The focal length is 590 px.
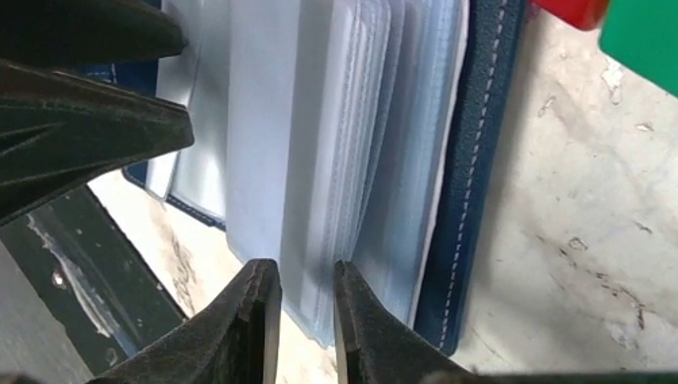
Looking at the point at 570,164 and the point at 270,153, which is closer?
the point at 570,164

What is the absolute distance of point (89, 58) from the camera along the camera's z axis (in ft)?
0.610

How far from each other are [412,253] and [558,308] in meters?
0.038

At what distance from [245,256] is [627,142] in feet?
0.387

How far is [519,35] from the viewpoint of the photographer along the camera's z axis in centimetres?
12.6

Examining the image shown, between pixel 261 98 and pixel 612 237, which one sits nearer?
pixel 612 237

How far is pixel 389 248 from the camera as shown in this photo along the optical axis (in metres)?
0.156

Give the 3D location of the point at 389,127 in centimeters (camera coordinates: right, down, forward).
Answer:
(1.2, -1.6, 14.4)

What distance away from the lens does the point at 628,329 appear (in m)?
0.133

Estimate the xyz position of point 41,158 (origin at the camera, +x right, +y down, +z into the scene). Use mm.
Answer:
(-83, -9, 161)

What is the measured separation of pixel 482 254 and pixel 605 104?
1.93 inches

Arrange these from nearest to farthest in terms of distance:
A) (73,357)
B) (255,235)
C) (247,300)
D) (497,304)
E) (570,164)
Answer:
1. (247,300)
2. (570,164)
3. (497,304)
4. (255,235)
5. (73,357)

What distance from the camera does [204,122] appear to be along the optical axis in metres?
0.200

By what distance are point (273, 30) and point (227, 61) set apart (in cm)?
3.6

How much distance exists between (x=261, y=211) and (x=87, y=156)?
52 millimetres

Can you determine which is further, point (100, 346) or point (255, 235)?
point (100, 346)

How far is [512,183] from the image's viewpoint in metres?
0.140

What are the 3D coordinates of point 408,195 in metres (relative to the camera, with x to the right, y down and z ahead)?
(0.017, 0.001, 0.148)

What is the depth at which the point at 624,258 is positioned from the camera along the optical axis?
0.129 metres

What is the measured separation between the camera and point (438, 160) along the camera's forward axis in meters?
0.140

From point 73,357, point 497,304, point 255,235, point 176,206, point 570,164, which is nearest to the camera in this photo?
point 570,164

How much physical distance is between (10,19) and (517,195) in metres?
0.150

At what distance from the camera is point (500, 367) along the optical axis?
159 mm
